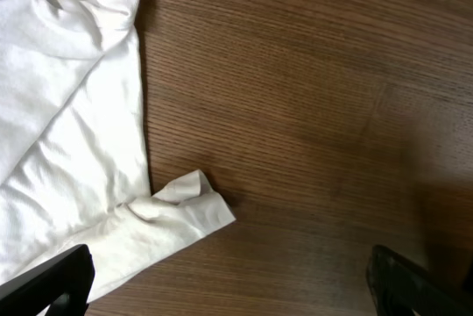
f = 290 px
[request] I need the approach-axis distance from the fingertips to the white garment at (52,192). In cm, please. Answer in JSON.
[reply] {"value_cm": 8.0}
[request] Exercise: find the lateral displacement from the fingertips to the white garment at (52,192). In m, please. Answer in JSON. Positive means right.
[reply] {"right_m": -0.114}
